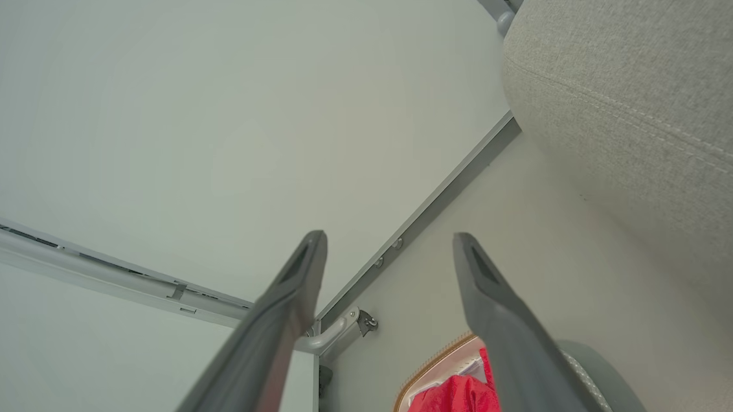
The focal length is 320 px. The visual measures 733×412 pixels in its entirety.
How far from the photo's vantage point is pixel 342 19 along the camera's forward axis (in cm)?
57.4

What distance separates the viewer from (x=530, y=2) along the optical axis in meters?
0.334

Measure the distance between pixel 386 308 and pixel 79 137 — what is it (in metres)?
0.792

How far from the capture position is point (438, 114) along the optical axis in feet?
2.257

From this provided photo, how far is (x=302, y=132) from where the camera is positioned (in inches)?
26.89

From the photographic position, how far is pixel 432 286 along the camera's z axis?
0.762 metres

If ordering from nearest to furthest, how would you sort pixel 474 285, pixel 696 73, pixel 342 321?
pixel 474 285 < pixel 696 73 < pixel 342 321

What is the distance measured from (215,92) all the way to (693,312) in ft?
2.676

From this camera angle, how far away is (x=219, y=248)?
83.3cm

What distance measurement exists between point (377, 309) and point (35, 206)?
85.3cm

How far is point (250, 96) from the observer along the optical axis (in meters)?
0.631

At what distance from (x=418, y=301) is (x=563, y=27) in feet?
2.125

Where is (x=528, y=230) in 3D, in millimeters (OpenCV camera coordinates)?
(317, 48, 609)

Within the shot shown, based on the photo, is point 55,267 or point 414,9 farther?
point 55,267

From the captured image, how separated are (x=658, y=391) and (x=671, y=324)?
0.084 m

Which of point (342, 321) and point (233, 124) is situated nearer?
point (233, 124)

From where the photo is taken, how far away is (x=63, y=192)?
0.692 m

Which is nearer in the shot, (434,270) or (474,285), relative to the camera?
(474,285)

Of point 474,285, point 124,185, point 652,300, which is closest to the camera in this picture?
point 474,285

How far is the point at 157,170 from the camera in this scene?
0.691 metres

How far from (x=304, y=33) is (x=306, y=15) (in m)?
0.029

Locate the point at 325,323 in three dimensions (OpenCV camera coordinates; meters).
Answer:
(-0.140, 0.401, 1.075)

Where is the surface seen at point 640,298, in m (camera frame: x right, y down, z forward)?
(0.376, 0.127, 0.411)
